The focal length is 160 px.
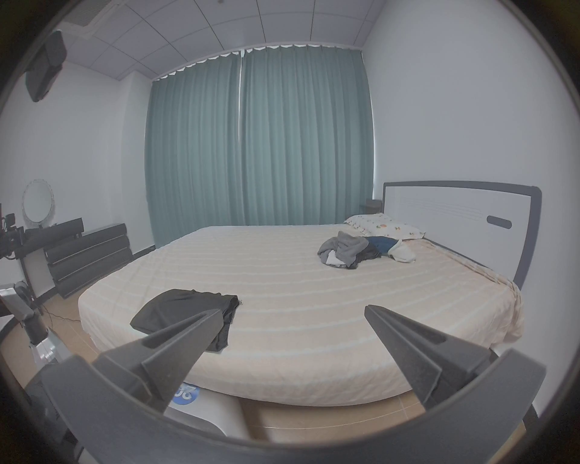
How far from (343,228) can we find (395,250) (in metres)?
0.710

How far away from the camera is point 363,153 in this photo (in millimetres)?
1732

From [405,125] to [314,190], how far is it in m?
1.209

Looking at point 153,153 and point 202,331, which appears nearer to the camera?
point 202,331

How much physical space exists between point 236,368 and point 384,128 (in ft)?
7.248

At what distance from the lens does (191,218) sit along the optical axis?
1998 mm

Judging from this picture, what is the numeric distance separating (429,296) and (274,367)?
1.850ft

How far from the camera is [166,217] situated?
199.3 centimetres

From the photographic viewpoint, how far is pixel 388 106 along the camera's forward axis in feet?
3.999

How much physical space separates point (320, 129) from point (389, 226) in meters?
1.396

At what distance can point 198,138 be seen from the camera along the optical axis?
1721 millimetres

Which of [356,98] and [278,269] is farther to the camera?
[356,98]

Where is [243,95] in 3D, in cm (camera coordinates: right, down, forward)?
(-58.7, -175.0, 156.6)

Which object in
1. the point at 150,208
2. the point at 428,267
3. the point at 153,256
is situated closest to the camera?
the point at 428,267

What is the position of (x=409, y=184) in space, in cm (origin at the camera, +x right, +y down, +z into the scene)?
(104.0, -41.4, 112.0)

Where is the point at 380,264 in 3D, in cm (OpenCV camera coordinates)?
(45.2, 15.9, 71.0)

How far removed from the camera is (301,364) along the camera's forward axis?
279mm

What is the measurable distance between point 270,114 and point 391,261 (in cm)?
199.2

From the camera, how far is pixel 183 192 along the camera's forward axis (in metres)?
1.906

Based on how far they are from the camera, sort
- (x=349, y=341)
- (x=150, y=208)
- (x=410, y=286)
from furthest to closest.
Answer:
(x=150, y=208), (x=410, y=286), (x=349, y=341)

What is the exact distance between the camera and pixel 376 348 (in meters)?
0.290

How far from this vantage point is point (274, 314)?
43.3 centimetres

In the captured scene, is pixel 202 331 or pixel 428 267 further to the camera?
pixel 428 267
